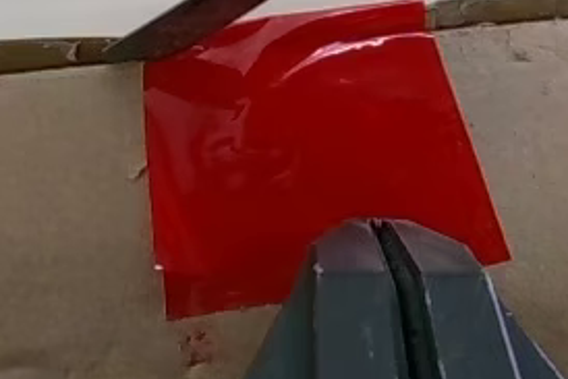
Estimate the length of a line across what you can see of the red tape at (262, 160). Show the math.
Physical size ~ 4.5 cm
Endpoints: (150, 181), (462, 125)
Size in pixels = sqrt((462 - 150)**2 + (181 - 125)**2) = 317 px
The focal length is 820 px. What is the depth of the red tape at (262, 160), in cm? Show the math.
Depth = focal length * physical size / size in pixels = 820 * 4.5 / 317 = 11.6 cm
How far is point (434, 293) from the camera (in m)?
0.075
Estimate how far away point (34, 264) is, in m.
0.104
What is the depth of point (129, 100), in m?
0.120
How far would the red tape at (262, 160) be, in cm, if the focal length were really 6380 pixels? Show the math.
Depth = focal length * physical size / size in pixels = 6380 * 4.5 / 317 = 90.6 cm
